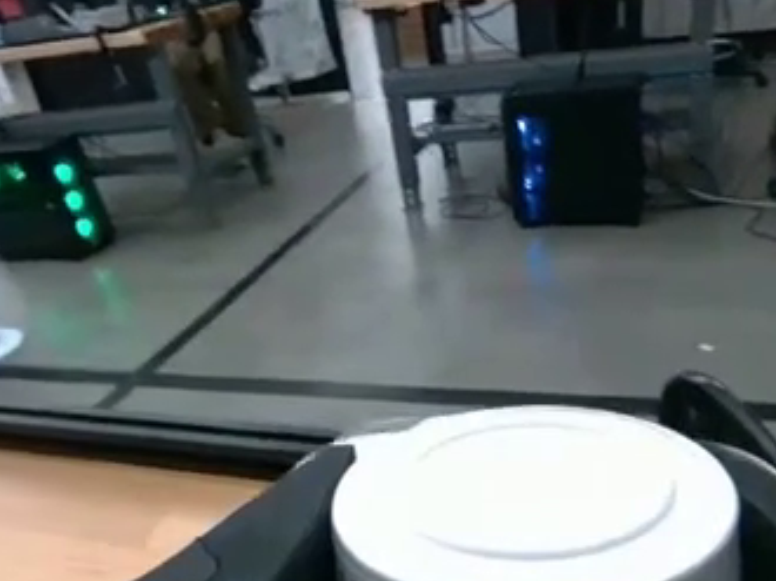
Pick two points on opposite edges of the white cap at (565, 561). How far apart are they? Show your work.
Actual span ≈ 4.1 cm
Endpoints: (339, 561), (737, 561)
Span in the image = 737 - 339 = 398 px
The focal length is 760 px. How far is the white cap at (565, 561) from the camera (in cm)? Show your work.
Depth = focal length * actual span / span in the image = 760 * 4.1 / 398 = 7.8 cm
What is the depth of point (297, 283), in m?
2.981
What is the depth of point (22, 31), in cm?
352.6
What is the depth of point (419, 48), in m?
3.355
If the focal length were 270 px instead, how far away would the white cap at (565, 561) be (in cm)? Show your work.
Depth = focal length * actual span / span in the image = 270 * 4.1 / 398 = 2.8 cm
